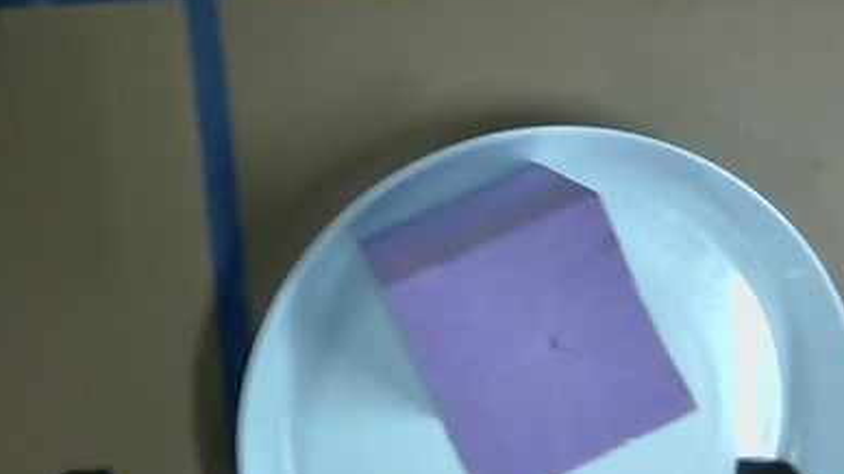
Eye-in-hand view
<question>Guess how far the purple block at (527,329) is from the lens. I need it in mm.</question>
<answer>It's roughly 264 millimetres from the lens.</answer>
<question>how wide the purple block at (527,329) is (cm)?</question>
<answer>Around 6.2 centimetres across.</answer>
